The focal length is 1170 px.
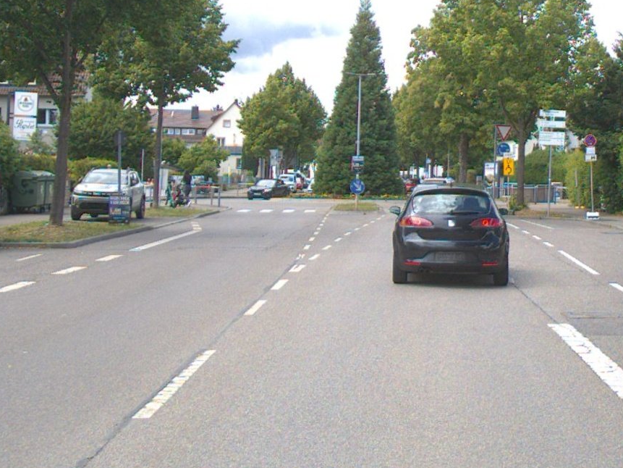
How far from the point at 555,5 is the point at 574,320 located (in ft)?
111

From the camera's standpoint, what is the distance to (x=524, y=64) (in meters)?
47.2

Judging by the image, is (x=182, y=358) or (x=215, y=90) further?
(x=215, y=90)

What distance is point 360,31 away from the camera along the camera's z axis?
7293 cm

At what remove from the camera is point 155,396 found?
8.57 meters

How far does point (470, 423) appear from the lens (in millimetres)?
7368

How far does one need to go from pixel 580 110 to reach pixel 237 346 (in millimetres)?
37232

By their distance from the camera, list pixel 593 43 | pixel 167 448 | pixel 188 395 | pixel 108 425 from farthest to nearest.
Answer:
1. pixel 593 43
2. pixel 188 395
3. pixel 108 425
4. pixel 167 448

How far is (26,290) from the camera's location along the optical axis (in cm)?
1651

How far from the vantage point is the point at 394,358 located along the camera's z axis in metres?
10.2

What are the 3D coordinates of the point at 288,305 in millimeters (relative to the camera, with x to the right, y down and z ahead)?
(-272, 825, 14388)

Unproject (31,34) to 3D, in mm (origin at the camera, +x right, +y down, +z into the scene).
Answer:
(-6866, -4689, 29364)

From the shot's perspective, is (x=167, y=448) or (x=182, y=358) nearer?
(x=167, y=448)

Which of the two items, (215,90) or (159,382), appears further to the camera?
(215,90)

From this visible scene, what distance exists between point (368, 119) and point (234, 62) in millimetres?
25453

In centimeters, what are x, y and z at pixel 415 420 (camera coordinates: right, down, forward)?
(67, 113, 749)

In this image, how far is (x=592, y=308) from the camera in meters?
13.9

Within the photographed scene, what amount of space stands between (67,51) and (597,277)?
17.0m

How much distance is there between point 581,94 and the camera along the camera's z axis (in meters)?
45.5

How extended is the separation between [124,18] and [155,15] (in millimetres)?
795

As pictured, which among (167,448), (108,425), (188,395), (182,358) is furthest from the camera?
(182,358)

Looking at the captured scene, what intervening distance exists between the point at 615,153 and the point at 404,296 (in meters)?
31.7

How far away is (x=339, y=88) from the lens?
73.2 m
